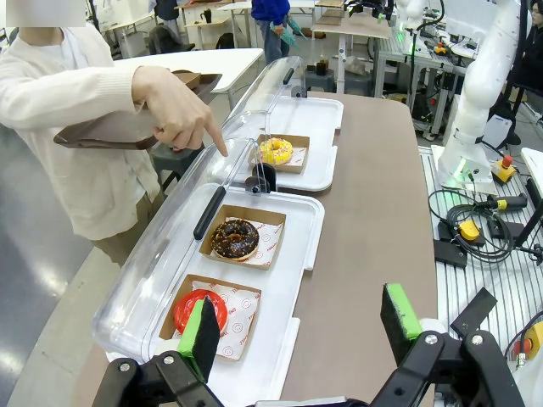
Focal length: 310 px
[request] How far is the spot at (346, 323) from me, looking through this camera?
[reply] about 486 millimeters
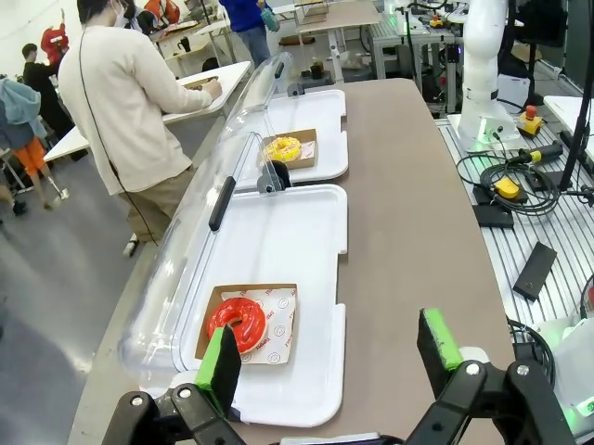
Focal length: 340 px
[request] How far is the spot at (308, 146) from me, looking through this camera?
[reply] about 821 millimeters
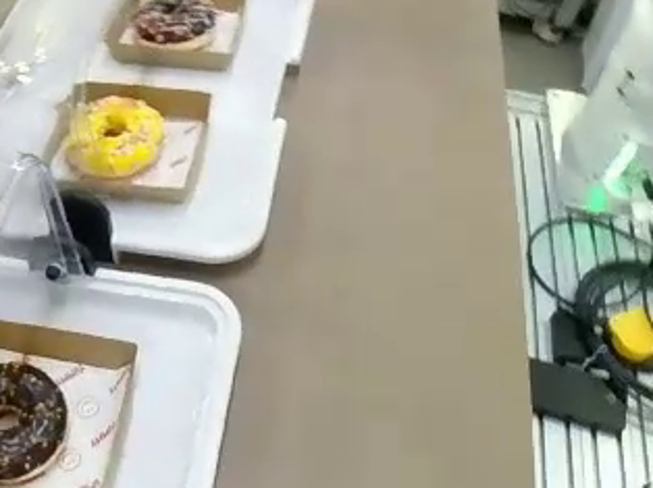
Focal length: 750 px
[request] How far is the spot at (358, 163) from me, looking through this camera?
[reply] about 739 millimeters
